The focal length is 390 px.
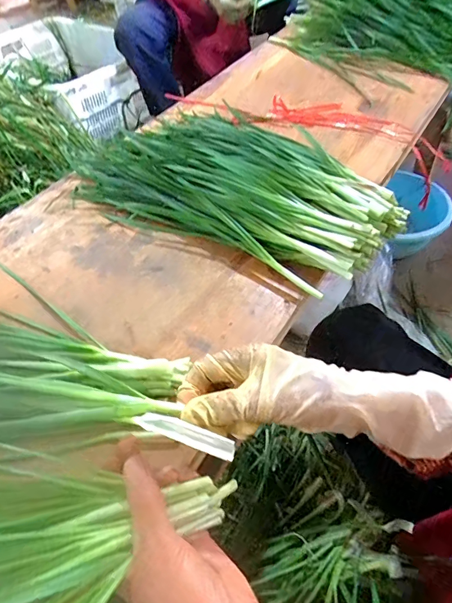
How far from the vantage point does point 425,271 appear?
104.6 centimetres

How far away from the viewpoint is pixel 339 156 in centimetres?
64.4

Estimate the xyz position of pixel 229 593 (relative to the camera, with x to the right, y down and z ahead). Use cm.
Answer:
(0.2, 16.4, 21.9)

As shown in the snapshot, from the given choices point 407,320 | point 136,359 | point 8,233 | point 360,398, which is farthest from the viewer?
point 407,320

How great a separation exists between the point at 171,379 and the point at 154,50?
1.240 m

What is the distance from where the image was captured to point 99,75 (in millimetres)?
1226

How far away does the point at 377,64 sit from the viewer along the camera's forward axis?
0.799 metres

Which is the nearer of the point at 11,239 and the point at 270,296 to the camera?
the point at 270,296

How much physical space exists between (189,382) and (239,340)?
149mm

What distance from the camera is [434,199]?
1.005 m

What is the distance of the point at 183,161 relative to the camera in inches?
21.38

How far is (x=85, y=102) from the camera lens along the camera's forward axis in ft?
4.045

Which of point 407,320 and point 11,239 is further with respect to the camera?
point 407,320

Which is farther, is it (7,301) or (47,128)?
(47,128)

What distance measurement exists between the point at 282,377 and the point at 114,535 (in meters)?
0.138

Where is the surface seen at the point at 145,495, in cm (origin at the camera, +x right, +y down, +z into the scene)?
(-4.9, 11.7, 23.6)

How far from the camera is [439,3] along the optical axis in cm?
80.7

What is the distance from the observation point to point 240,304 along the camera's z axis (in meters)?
0.437

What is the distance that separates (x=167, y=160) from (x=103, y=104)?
0.913 m

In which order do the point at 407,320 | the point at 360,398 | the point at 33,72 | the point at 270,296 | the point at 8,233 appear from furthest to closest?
1. the point at 33,72
2. the point at 407,320
3. the point at 8,233
4. the point at 270,296
5. the point at 360,398

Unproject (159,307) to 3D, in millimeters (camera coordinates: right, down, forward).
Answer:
(-76, 7, 445)

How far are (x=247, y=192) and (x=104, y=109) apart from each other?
106.6 centimetres

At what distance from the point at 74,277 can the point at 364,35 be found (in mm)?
809
